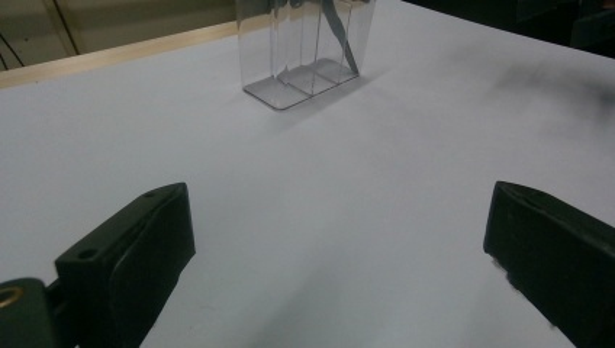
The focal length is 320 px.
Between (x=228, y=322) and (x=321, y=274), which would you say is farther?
(x=321, y=274)

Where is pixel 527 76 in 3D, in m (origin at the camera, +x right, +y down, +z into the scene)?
(0.276, -0.123, 0.393)

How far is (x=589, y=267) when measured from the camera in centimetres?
6.0

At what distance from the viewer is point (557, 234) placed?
0.066 m

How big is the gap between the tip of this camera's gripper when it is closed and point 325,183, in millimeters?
111

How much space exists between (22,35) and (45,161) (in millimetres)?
1247

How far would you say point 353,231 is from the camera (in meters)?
0.196

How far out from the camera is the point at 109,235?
6.7 centimetres

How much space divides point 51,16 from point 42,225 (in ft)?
4.355

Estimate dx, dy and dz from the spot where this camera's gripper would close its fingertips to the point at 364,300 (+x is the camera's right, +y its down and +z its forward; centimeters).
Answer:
(2.0, 5.8, 4.9)

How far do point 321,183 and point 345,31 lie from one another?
0.517 feet

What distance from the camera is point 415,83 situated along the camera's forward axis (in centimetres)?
35.3

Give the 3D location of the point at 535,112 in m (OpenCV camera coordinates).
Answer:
(0.238, -0.065, 0.326)

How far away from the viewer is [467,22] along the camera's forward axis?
0.542 m

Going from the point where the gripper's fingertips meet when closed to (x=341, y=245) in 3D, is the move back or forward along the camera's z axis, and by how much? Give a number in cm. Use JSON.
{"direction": "forward", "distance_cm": 7.4}

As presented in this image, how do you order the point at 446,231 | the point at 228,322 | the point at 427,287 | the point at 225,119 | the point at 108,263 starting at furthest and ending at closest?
the point at 225,119 > the point at 446,231 > the point at 427,287 > the point at 228,322 > the point at 108,263

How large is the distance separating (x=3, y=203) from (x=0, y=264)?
0.048 meters

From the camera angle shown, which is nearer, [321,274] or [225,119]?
[321,274]

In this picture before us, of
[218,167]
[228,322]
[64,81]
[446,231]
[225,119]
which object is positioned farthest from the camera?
[64,81]

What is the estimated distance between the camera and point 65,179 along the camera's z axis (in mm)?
208

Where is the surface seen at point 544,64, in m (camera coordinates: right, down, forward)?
(0.323, -0.150, 0.426)

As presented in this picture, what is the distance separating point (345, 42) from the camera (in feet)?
0.987

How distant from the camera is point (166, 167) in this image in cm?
22.4

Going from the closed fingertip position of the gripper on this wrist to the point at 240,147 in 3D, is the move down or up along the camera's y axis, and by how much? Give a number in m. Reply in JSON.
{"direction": "up", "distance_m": 0.029}

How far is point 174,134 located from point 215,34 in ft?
0.917

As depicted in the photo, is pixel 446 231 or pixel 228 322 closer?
pixel 228 322

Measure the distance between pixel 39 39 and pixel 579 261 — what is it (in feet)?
5.032
